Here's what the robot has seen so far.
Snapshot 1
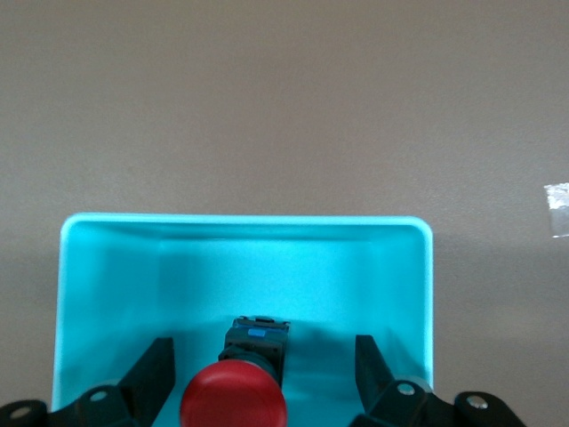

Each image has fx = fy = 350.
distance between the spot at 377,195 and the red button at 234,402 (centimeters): 13.1
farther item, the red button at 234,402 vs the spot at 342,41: spot at 342,41
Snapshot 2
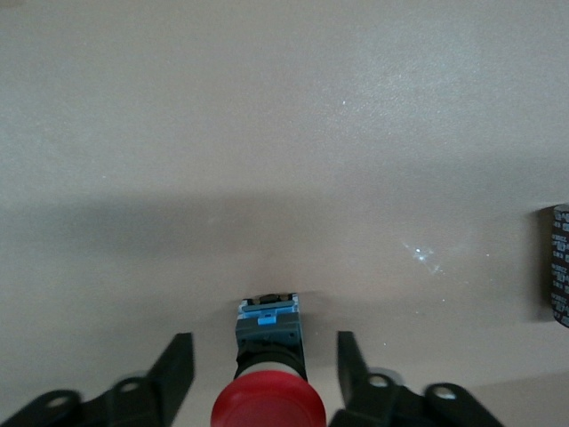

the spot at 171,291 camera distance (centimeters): 18.2
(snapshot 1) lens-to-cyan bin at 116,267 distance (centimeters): 16.4
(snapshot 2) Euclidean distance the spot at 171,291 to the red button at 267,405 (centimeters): 9.5
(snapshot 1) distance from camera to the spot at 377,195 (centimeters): 19.8
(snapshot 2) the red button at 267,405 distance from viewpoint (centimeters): 10.8
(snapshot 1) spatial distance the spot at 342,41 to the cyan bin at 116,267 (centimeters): 17.8
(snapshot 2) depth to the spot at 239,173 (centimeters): 17.3
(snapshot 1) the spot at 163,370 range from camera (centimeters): 14.1
